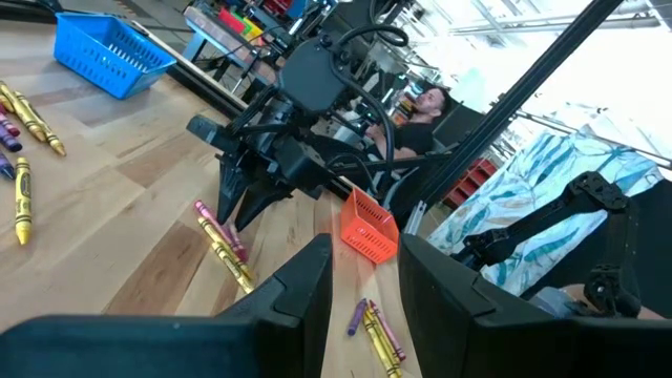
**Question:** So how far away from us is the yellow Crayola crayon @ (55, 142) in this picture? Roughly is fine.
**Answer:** Roughly 0.32 meters.

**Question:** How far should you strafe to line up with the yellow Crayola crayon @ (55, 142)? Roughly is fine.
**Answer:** Left 0.28 meters.

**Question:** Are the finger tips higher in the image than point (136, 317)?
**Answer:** Yes.

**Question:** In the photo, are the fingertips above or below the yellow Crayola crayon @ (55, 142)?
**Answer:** Below.

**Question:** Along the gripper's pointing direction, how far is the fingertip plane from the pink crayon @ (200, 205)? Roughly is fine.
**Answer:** Roughly 0.28 meters.

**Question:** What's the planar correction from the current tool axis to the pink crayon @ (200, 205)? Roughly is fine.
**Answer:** Left 0.18 meters / down 0.10 meters.

